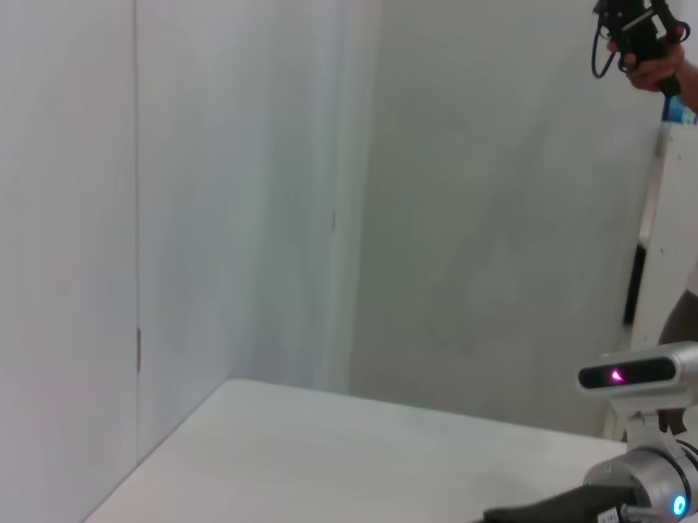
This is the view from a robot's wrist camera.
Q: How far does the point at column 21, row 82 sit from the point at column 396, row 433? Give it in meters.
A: 0.549 m.
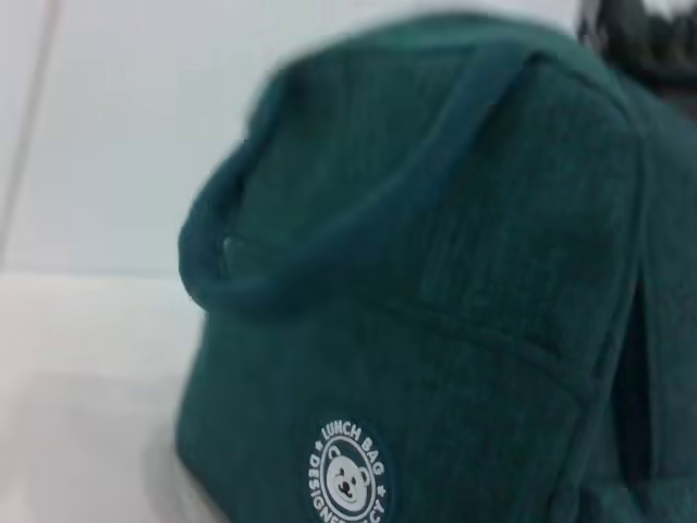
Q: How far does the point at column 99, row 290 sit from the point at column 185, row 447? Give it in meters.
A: 0.196 m.
